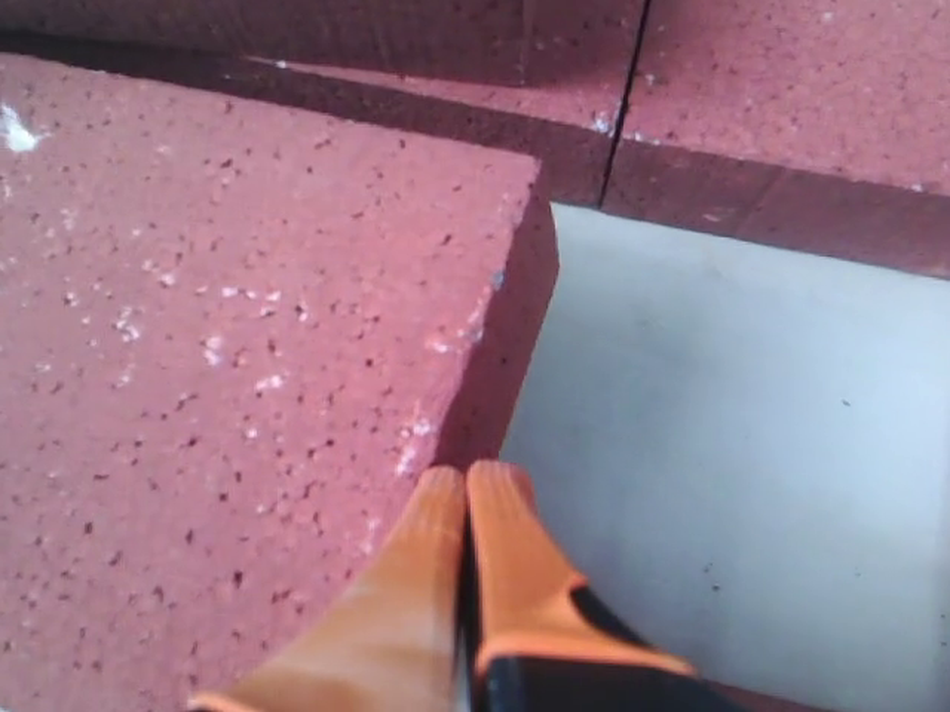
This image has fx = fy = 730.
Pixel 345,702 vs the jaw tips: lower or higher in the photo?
lower
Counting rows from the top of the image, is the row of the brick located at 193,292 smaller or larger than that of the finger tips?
smaller
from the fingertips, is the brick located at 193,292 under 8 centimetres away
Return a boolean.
true
